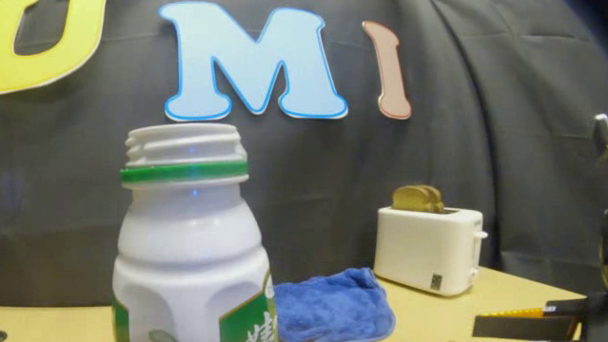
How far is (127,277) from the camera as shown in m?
0.069

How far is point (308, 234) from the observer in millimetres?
587

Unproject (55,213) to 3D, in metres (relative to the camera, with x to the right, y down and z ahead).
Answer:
(-0.388, 0.067, 0.353)

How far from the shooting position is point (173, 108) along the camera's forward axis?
45.0 cm

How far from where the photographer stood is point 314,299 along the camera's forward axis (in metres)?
0.459

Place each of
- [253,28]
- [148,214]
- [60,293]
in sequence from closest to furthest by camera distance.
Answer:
[148,214]
[60,293]
[253,28]

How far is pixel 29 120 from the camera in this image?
33.9 cm

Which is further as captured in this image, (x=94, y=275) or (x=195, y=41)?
(x=195, y=41)

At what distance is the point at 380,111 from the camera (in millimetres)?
698

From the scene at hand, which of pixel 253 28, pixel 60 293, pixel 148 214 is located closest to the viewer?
pixel 148 214

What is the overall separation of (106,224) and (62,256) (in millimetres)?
107

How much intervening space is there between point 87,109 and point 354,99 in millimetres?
536

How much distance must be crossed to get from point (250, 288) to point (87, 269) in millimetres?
471

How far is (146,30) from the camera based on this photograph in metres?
0.437

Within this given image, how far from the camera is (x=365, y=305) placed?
44.8 centimetres

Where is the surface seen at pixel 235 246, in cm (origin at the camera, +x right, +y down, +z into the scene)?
(-1.9, 2.4, 8.0)

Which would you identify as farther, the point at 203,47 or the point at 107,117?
the point at 203,47

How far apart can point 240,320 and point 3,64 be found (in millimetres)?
617

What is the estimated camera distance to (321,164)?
1.981ft

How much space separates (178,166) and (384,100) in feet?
2.334

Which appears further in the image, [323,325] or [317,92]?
[317,92]

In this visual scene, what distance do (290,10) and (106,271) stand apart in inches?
27.73

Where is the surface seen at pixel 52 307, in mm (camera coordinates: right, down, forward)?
(-432, 278, 343)
